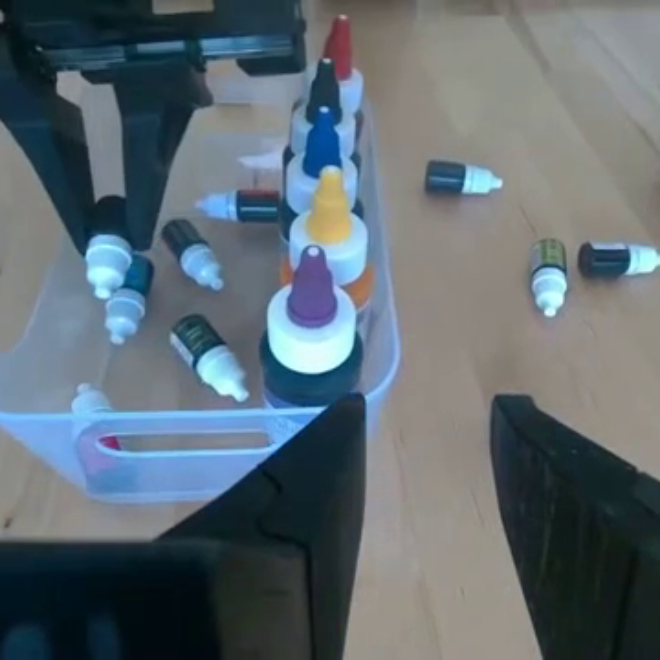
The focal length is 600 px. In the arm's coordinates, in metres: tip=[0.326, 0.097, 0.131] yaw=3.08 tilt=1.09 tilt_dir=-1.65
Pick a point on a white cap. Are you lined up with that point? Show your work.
White cap: pixel (109, 250)
Going straight down, the gripper lands at: (392, 642)
Gap right in the image ≈ -0.120 m
Gap up in the image ≈ 0.129 m
Image right, in the arm's axes = (cos(yaw), sin(yaw)) = (cos(3.08), sin(3.08)) = (-0.998, 0.062)
Image up, in the arm's axes = (-sin(yaw), cos(yaw)) = (-0.062, -0.998)
Move = gap right · image right + gap up · image up = -0.120 · (-0.998, 0.062) + 0.129 · (-0.062, -0.998) = (0.112, -0.136) m
Target = tip + move = (0.326, 0.097) + (0.112, -0.136) = (0.438, -0.039) m
Distance to move = √(0.112² + (-0.136)²) = 0.176 m
Lined up (within 0.02 m)? 0.176 ≥ 0.02, so no
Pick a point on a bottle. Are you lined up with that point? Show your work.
Bottle: pixel (186, 241)
Going straight down, the gripper lands at: (392, 642)
Gap right in the image ≈ -0.107 m
Gap up in the image ≈ 0.181 m
Image right, in the arm's axes = (cos(yaw), sin(yaw)) = (cos(3.08), sin(3.08)) = (-0.998, 0.062)
Image up, in the arm's axes = (-sin(yaw), cos(yaw)) = (-0.062, -0.998)
Move = gap right · image right + gap up · image up = -0.107 · (-0.998, 0.062) + 0.181 · (-0.062, -0.998) = (0.096, -0.187) m
Target = tip + move = (0.326, 0.097) + (0.096, -0.187) = (0.422, -0.090) m
Distance to move = √(0.096² + (-0.187)²) = 0.210 m
Lined up (within 0.02 m)? 0.210 ≥ 0.02, so no
